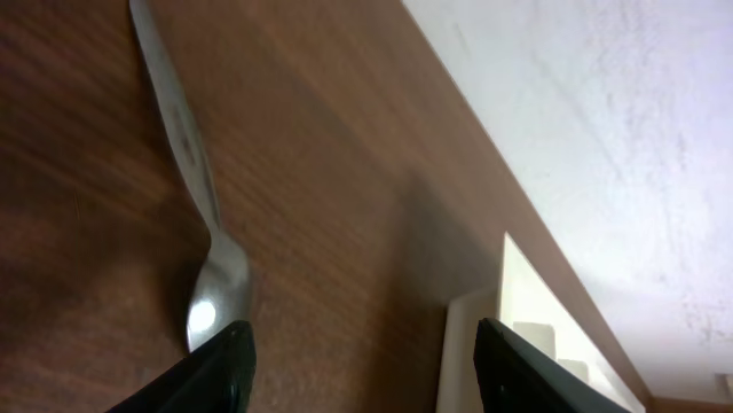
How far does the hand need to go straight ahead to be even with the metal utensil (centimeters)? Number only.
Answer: 3.2
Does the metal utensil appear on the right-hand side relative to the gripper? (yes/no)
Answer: No.
